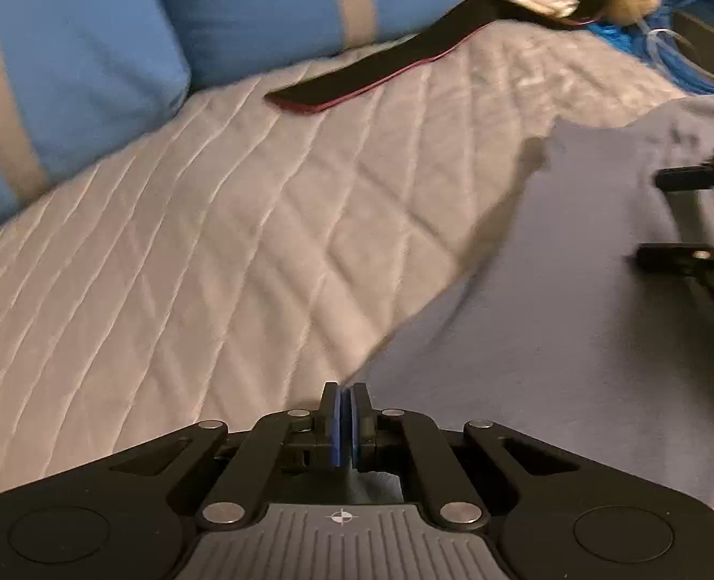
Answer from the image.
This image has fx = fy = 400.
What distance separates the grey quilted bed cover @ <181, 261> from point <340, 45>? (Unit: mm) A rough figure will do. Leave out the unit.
334
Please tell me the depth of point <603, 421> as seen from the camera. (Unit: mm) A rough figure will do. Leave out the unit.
145
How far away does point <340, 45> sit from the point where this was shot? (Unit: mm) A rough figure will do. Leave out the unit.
409
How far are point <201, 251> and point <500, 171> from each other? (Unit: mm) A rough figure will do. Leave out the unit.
219
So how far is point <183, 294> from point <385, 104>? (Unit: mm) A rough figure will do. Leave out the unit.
252
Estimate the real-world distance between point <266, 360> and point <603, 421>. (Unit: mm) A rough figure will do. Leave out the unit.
161
